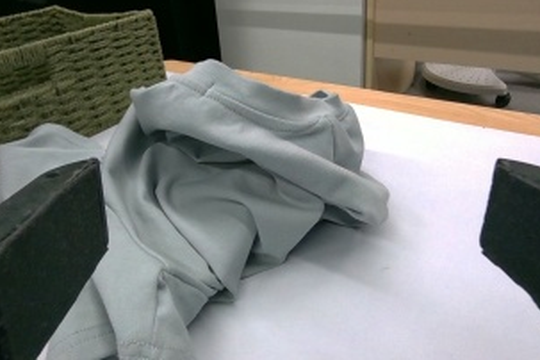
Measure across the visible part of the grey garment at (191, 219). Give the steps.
Actual span ≈ 14.4 cm
Endpoints: (139, 88), (224, 302)
Span in pixels = √((224 − 139)² + (302 − 88)²) = 230 px
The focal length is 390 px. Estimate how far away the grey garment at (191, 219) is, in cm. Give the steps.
Depth = focal length × actual span / span in pixels = 390 × 14.4 / 230 = 24.4 cm
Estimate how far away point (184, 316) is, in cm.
20.7
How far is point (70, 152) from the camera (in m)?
0.375
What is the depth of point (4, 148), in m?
0.360
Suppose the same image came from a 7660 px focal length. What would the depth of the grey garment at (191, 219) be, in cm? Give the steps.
Depth = focal length × actual span / span in pixels = 7660 × 14.4 / 230 = 479.6 cm
